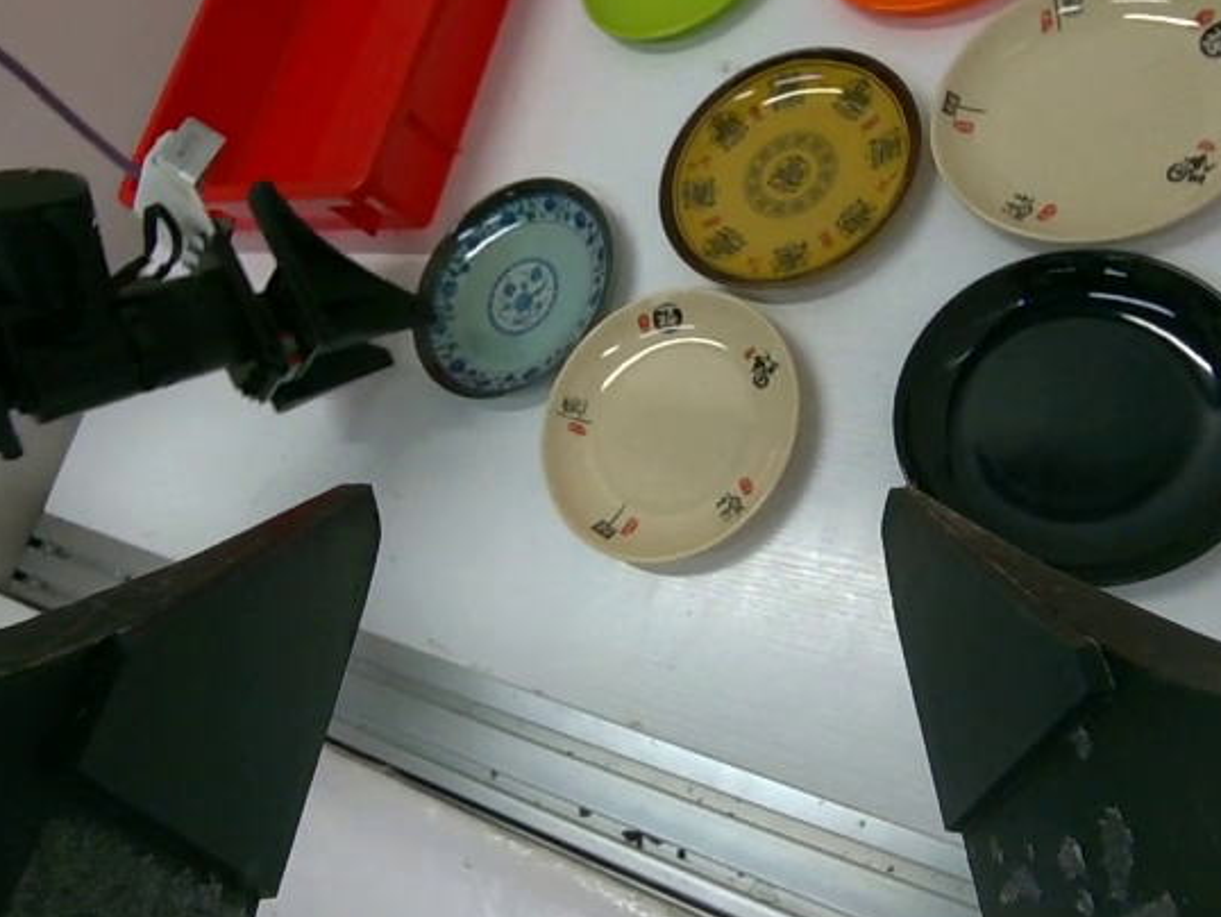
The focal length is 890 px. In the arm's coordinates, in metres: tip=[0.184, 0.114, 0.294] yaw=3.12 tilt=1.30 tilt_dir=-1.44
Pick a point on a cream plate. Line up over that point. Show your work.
Cream plate: at (1101, 114)
Spot straight below the gripper: (963, 665)
Gap right in the picture ~ 0.097 m
Gap up in the picture ~ 0.252 m
Picture right, in the arm's axes = (cos(yaw), sin(yaw)) = (cos(3.12), sin(3.12)) = (-1.000, 0.022)
Picture up, in the arm's axes = (-sin(yaw), cos(yaw)) = (-0.022, -1.000)
Move = gap right * picture right + gap up * picture up = 0.097 * (-1.000, 0.022) + 0.252 * (-0.022, -1.000) = (-0.103, -0.250) m
Target = tip + move = (0.184, 0.114) + (-0.103, -0.250) = (0.081, -0.136) m
Distance to move = sqrt((-0.103)**2 + (-0.250)**2) = 0.270 m
Lined up before the move (within 0.02 m)? 0.270 >= 0.02, so no
